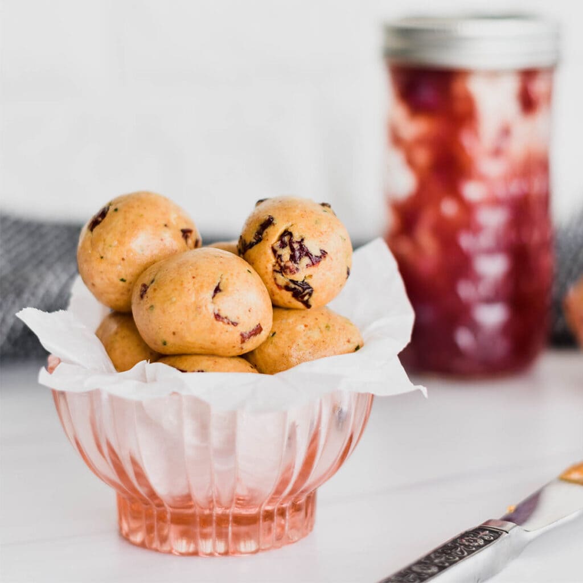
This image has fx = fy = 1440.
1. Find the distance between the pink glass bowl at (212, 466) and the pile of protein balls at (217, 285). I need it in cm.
5.3 cm.
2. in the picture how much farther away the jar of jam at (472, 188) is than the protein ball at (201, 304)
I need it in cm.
19.4 cm.
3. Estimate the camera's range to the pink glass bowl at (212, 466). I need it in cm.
41.6 cm.
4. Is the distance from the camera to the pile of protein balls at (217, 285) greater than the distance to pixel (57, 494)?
No.
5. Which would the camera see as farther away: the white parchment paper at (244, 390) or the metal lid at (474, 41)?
The metal lid.
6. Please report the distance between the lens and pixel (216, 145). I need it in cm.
77.3 cm.
